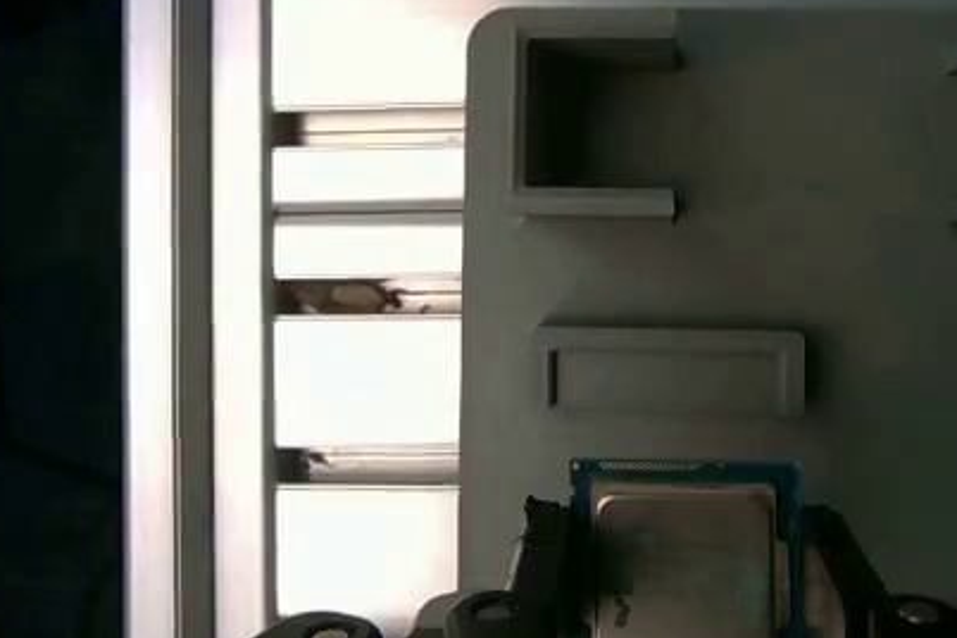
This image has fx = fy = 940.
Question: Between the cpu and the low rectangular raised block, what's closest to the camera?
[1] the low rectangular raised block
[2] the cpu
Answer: [2] the cpu

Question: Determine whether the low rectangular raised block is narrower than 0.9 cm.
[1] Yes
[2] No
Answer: [2] No

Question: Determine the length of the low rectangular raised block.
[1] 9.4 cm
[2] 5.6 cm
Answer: [2] 5.6 cm

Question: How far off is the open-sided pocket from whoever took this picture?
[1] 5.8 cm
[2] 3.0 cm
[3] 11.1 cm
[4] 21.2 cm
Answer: [4] 21.2 cm

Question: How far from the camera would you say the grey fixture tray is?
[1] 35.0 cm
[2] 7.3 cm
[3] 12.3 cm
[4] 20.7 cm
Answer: [4] 20.7 cm

